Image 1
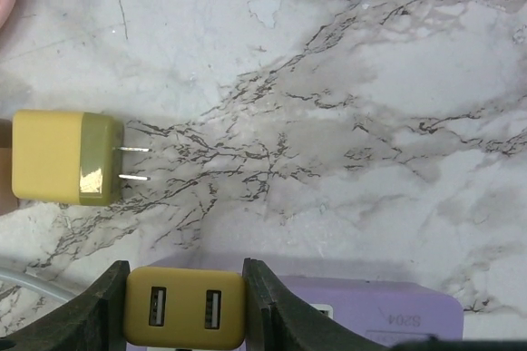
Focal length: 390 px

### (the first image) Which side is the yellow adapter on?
left

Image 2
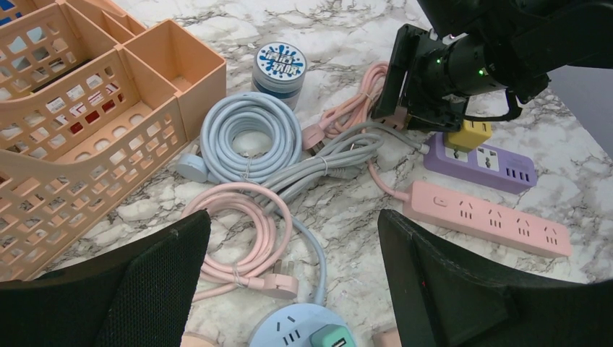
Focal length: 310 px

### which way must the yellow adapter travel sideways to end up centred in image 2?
left

